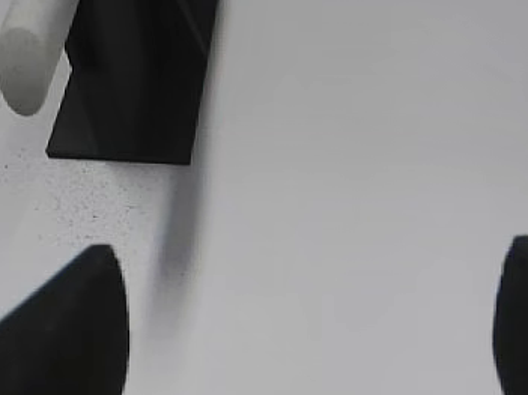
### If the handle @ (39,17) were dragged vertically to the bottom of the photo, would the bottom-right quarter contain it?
No

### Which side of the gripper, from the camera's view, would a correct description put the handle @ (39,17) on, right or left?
Left

